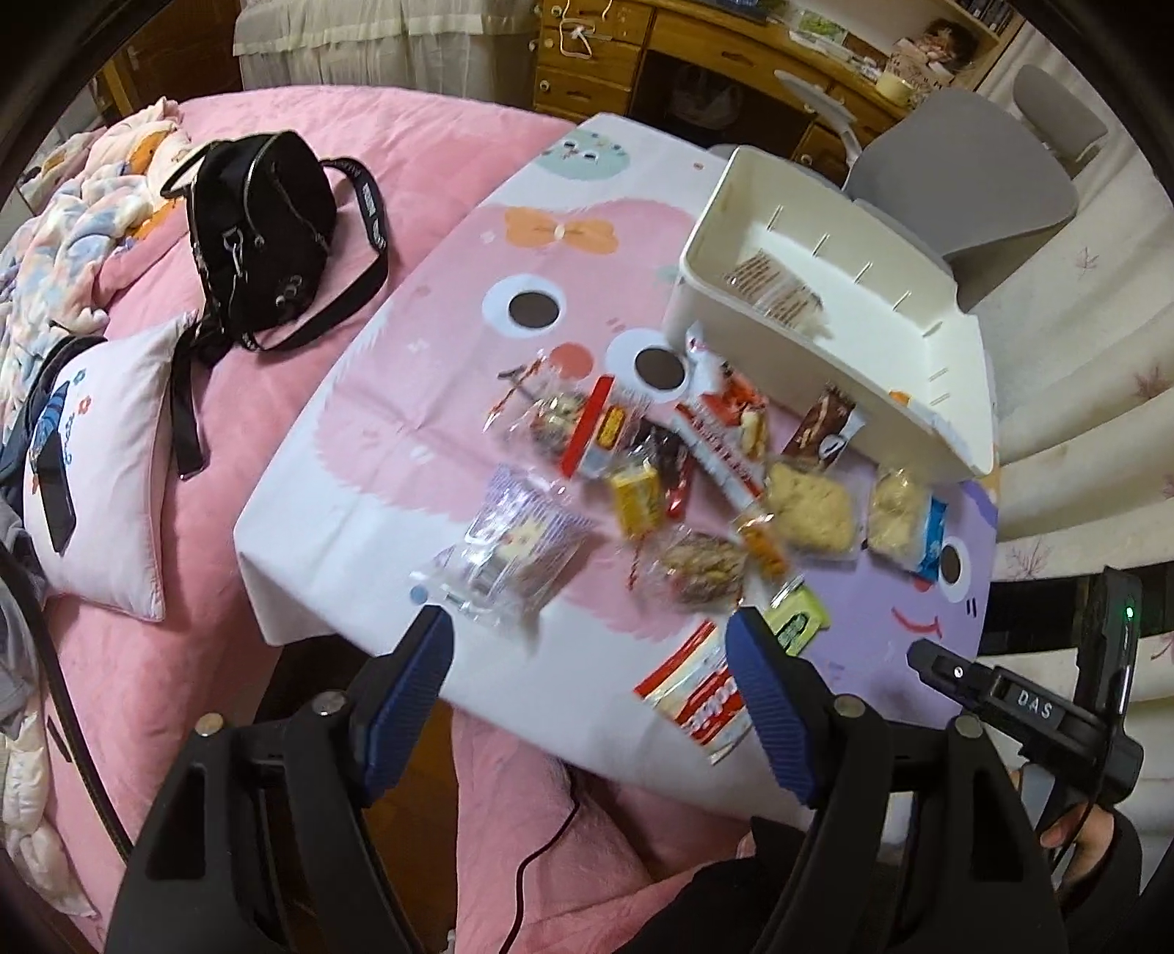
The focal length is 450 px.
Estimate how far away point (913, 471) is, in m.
0.32
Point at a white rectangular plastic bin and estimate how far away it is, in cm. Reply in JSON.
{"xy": [828, 294], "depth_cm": 40.4}
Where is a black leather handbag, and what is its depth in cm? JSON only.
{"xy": [257, 219], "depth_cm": 34.3}
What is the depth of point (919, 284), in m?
0.37
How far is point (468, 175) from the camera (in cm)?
55.0
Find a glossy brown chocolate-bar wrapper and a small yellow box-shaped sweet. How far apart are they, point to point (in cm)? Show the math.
Glossy brown chocolate-bar wrapper: pixel (822, 428), depth ≈ 30.4 cm
Small yellow box-shaped sweet: pixel (637, 500), depth ≈ 28.3 cm
Gap across the image ≈ 15.4 cm
Depth gap = 30.4 - 28.3 = 2.1 cm
Distance = sqrt(gap across the image^2 + depth gap^2) = sqrt(15.4^2 + 2.1^2) = 15.5 cm
